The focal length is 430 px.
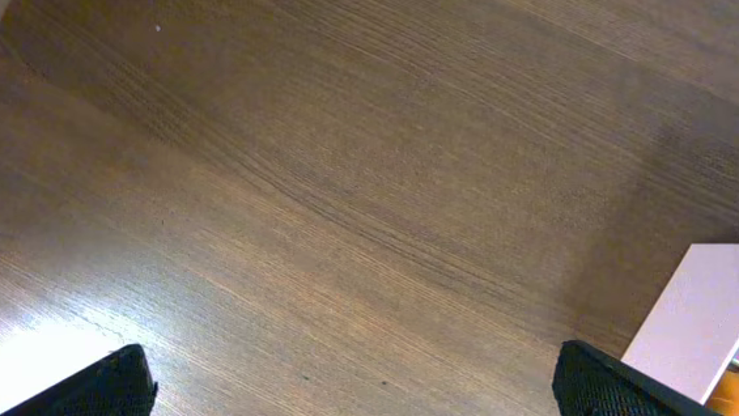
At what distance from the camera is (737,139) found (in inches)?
15.73

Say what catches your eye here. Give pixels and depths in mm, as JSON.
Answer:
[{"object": "container", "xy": [705, 321], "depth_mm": 322}]

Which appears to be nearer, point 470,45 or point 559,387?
point 559,387

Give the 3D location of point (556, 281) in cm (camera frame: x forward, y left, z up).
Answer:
(39.6, -17.3, -6.9)

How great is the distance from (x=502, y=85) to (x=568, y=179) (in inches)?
4.31

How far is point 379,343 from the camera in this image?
399mm

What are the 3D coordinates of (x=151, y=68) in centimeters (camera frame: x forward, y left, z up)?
(43.8, 22.8, 14.5)

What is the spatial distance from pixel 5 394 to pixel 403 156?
0.467m

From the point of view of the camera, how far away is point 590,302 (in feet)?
1.287

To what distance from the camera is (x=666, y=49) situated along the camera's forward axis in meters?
0.411

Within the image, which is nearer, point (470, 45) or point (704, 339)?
point (704, 339)

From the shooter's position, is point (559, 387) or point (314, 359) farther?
point (314, 359)

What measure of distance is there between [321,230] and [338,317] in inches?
3.31

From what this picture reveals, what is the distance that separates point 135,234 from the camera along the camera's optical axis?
0.422 m

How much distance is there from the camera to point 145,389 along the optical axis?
9.2 centimetres

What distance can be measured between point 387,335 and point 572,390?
321mm

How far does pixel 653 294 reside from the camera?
390 millimetres

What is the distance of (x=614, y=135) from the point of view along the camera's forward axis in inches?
15.98
